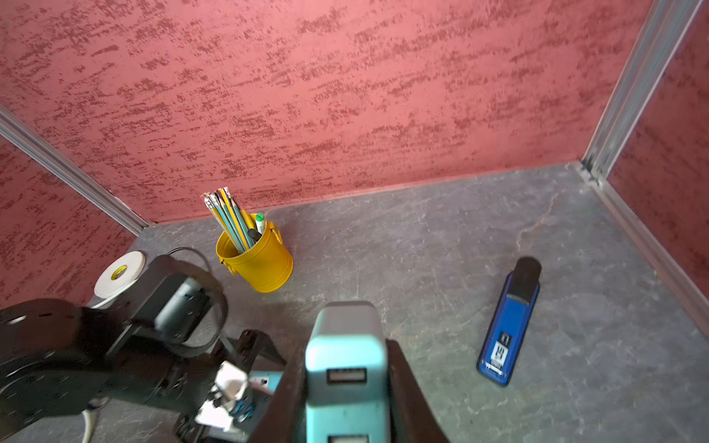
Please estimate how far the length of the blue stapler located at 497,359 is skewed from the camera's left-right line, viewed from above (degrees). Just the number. 54
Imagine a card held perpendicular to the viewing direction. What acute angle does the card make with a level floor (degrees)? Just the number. 44
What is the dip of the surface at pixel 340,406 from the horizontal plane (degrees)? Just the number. 38
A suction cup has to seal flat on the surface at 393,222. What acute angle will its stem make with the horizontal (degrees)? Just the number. 90
